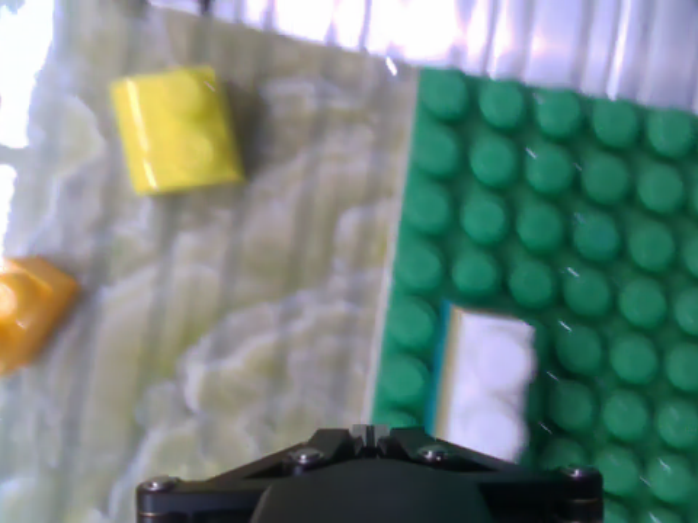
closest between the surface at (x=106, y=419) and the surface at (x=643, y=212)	the surface at (x=643, y=212)
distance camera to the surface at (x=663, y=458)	36.8 centimeters
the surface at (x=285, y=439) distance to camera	42.4 centimeters
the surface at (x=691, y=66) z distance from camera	41.9 centimeters
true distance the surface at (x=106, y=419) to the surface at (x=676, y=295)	35.1 centimeters
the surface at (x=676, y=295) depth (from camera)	36.5 centimeters
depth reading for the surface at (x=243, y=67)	41.3 centimeters
